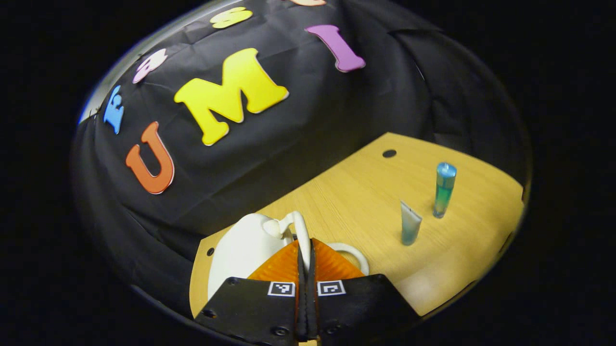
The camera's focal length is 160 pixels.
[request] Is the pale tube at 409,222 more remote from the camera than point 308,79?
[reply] No.
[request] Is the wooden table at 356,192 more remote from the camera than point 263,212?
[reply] No.
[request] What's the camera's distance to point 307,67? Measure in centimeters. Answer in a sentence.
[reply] Along the camera's viewing axis, point 307,67 is 37.8 cm out.
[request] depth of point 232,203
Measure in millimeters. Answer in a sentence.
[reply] Point 232,203 sits 527 mm from the camera.
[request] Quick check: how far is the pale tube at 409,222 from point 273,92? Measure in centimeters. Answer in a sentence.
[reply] Measured point to point, the pale tube at 409,222 and point 273,92 are 49.0 cm apart.
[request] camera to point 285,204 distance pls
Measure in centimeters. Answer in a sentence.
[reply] The distance between the lens and point 285,204 is 52.1 cm.
